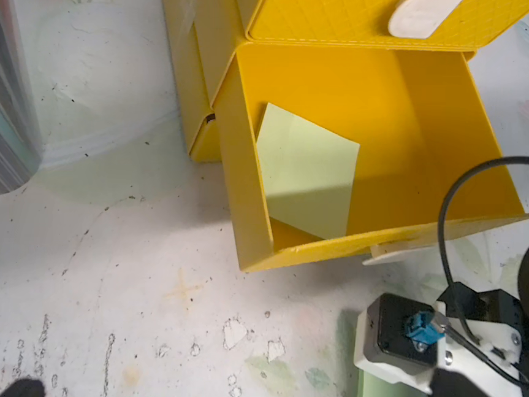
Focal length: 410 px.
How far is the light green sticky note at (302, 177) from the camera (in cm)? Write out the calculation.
Actual span ≈ 7.4 cm
Edge pixels: (286, 224), (321, 127)
Apparent span = √((321 - 286)² + (224 - 127)²) = 103 px
Depth = focal length · actual span / apparent span = 410 · 7.4 / 103 = 29.5 cm
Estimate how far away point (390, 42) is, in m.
0.257
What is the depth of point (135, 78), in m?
0.379
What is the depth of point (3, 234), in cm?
29.3
